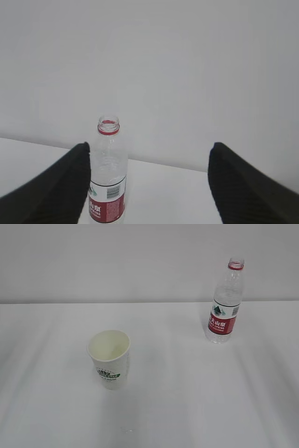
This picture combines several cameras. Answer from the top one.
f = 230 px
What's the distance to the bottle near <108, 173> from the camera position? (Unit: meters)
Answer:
About 0.349 meters.
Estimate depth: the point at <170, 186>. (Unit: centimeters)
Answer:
The point at <170, 186> sits about 52.4 centimeters away.
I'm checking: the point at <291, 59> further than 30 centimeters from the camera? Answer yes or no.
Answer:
yes
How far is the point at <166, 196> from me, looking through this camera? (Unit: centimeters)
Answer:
Estimated at 49.7 centimeters.
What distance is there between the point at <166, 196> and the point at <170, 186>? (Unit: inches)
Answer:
Roughly 1.3 inches.
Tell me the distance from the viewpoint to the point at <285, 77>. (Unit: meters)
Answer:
The camera is 0.451 meters from the point at <285, 77>.
